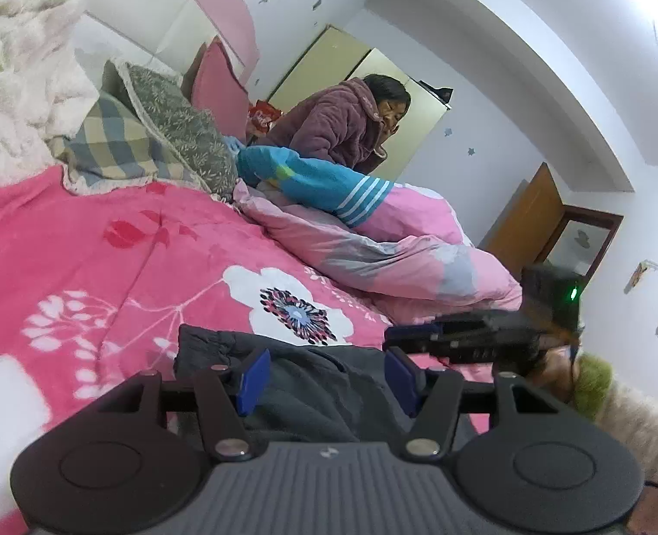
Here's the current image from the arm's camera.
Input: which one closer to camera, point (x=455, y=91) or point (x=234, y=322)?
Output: point (x=234, y=322)
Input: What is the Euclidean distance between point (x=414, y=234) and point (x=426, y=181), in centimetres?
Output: approximately 199.9 cm
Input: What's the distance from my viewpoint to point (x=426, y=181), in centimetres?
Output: approximately 261.1 cm
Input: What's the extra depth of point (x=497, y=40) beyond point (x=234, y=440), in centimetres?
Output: approximately 173.7 cm
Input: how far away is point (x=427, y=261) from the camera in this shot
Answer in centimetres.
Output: approximately 77.2 cm
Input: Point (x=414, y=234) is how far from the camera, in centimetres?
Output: approximately 82.3 cm
